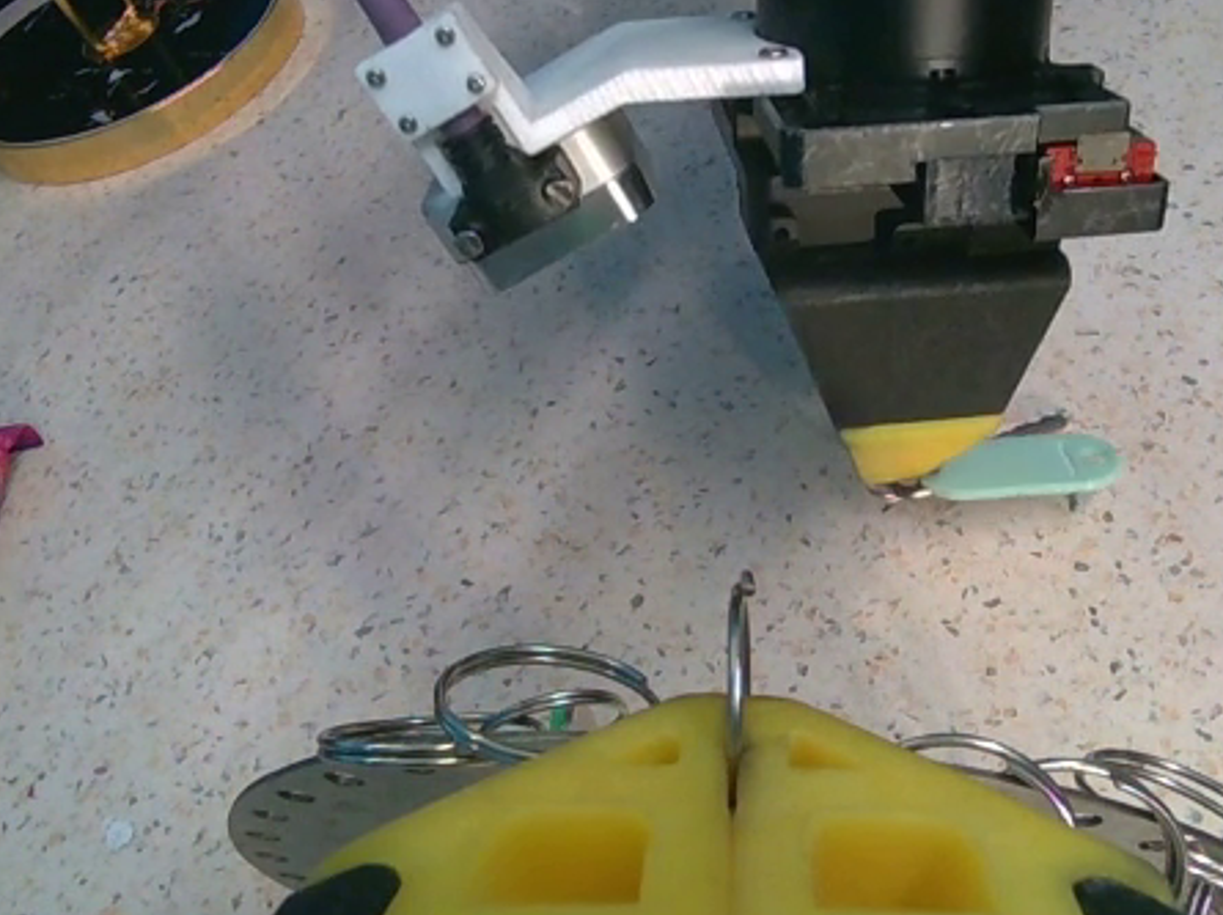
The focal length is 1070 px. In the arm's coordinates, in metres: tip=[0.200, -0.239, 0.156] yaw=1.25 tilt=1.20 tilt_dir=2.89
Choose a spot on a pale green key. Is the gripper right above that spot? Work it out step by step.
Pale green key: pixel (1029, 465)
Where the gripper would land: below the picture
Error right in the picture ≈ 0.046 m
Error up in the picture ≈ 0.115 m
Picture right, in the arm's axes = (cos(yaw), sin(yaw)) = (cos(1.25), sin(1.25)) = (0.315, 0.949)
Picture up, in the arm's axes = (-sin(yaw), cos(yaw)) = (-0.949, 0.315)
Move = error right × picture right + error up × picture up = 0.046 × (0.315, 0.949) + 0.115 × (-0.949, 0.315) = (-0.095, 0.080) m
New position = tip + move = (0.200, -0.239) + (-0.095, 0.080) = (0.105, -0.159) m
Distance to move = √((-0.095)² + 0.080²) = 0.124 m
Lined up (within 0.02 m)? 0.124 ≥ 0.02, so no
